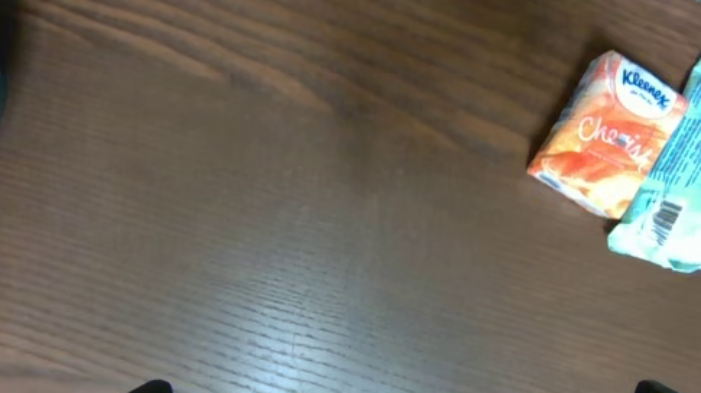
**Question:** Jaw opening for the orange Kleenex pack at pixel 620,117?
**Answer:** 5.4 cm

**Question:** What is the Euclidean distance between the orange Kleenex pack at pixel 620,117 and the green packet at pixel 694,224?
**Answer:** 7.0 cm

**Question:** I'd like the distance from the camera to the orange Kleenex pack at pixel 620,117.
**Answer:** 24.0 cm

